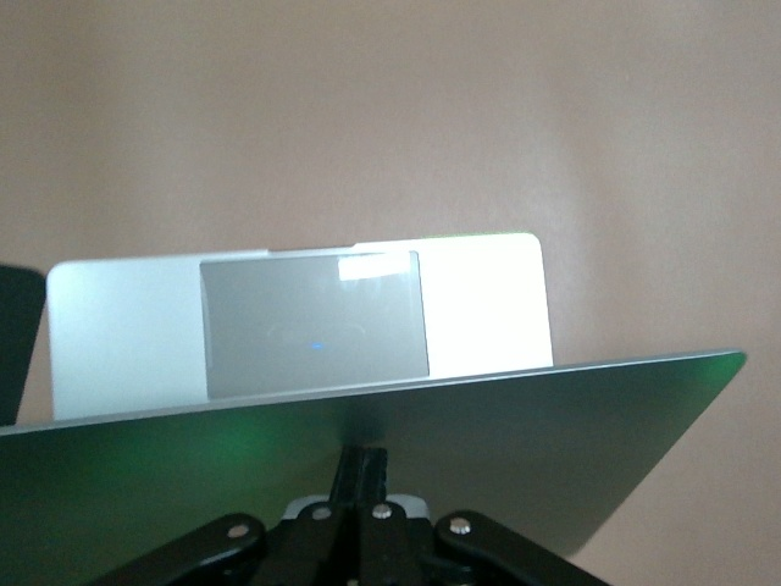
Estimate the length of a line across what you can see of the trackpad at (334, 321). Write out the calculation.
Actual size ≈ 13.3 cm
Edges: (206, 331), (422, 315)
Size in the image = √((422 - 206)² + (331 - 315)²) = 217 px
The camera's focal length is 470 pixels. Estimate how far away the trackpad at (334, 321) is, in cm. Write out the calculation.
Depth = focal length × actual size / size in the image = 470 × 13.3 / 217 = 28.8 cm
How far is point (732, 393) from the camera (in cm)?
33.9
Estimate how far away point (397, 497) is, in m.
0.140
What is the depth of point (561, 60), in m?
0.341
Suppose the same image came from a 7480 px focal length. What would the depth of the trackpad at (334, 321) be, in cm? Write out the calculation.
Depth = focal length × actual size / size in the image = 7480 × 13.3 / 217 = 458.5 cm
